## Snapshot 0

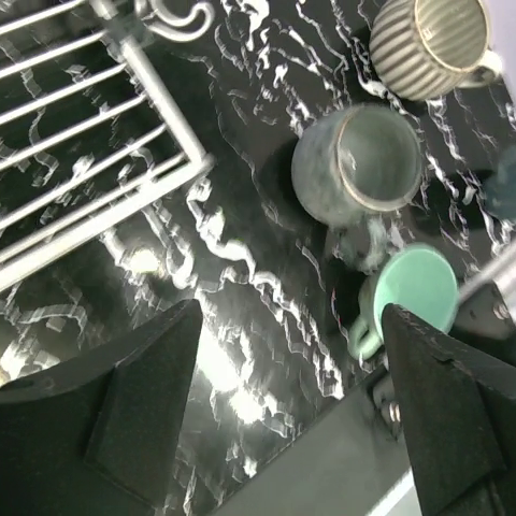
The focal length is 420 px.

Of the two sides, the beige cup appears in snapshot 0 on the right.
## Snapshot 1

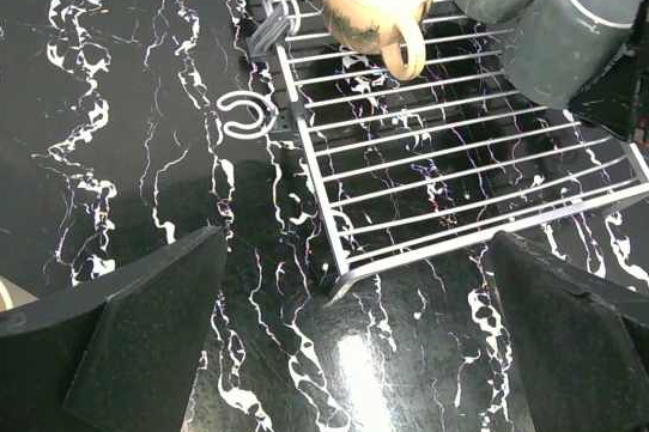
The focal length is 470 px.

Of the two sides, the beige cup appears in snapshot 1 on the left.
